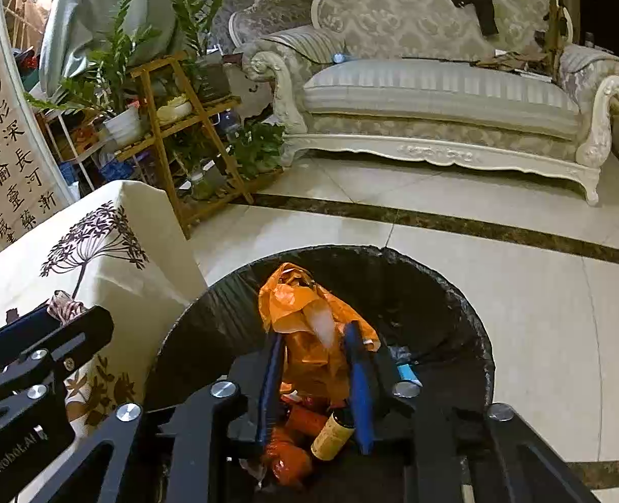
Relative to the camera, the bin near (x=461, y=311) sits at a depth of 8.8 in.
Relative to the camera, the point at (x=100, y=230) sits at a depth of 11.0 in.
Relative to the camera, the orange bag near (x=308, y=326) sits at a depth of 4.3 in.
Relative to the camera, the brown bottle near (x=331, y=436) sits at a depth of 8.5 in.
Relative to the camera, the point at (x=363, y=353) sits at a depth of 3.8 in.
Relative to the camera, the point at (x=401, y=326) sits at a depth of 11.8 in.
